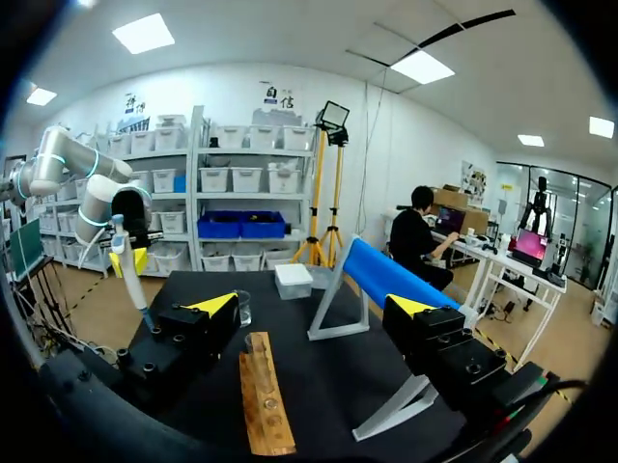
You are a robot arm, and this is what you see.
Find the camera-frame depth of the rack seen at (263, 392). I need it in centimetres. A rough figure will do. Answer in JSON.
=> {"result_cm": 22}
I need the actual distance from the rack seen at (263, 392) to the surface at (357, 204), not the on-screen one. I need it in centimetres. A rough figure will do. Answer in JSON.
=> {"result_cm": 264}
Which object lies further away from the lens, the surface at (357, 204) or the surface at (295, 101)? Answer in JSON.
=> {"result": "surface at (357, 204)"}
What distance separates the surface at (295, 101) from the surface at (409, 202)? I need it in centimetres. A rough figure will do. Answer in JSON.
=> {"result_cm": 225}
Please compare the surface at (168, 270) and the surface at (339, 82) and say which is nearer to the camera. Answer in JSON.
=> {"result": "surface at (168, 270)"}
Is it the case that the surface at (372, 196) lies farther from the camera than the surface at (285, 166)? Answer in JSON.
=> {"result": true}
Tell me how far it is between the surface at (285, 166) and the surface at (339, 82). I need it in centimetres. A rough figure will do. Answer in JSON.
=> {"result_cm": 164}
